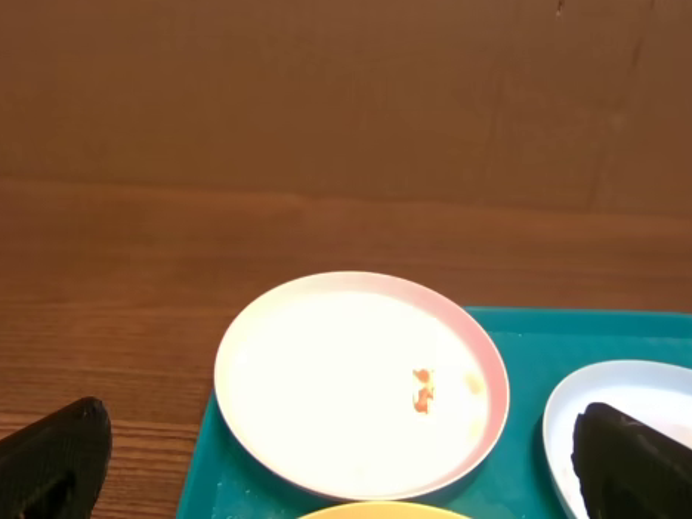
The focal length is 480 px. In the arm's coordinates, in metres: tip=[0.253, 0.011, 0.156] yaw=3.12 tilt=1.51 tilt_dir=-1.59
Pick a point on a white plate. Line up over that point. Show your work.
White plate: pixel (330, 342)
Spot straight below the gripper: below the image
Error right in the image ~ 0.000 m
Error up in the image ~ 0.208 m
Image right, in the arm's axes = (cos(yaw), sin(yaw)) = (cos(3.12), sin(3.12)) = (-1.000, 0.022)
Image up, in the arm's axes = (-sin(yaw), cos(yaw)) = (-0.022, -1.000)
Move = error right * image right + error up * image up = 0.000 * (-1.000, 0.022) + 0.208 * (-0.022, -1.000) = (-0.005, -0.208) m
Target = tip + move = (0.253, 0.011) + (-0.005, -0.208) = (0.248, -0.197) m
Distance to move = sqrt((-0.005)**2 + (-0.208)**2) = 0.208 m
Lined up before the move (within 0.02 m)? 0.208 >= 0.02, so no
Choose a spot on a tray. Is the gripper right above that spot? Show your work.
Tray: pixel (550, 342)
Spot straight below the gripper: below the image
Error right in the image ~ 0.176 m
Error up in the image ~ 0.234 m
Image right, in the arm's axes = (cos(yaw), sin(yaw)) = (cos(3.12), sin(3.12)) = (-1.000, 0.022)
Image up, in the arm's axes = (-sin(yaw), cos(yaw)) = (-0.022, -1.000)
Move = error right * image right + error up * image up = 0.176 * (-1.000, 0.022) + 0.234 * (-0.022, -1.000) = (-0.181, -0.230) m
Target = tip + move = (0.253, 0.011) + (-0.181, -0.230) = (0.072, -0.219) m
Distance to move = sqrt((-0.181)**2 + (-0.230)**2) = 0.293 m
Lined up (within 0.02 m)? 0.293 >= 0.02, so no
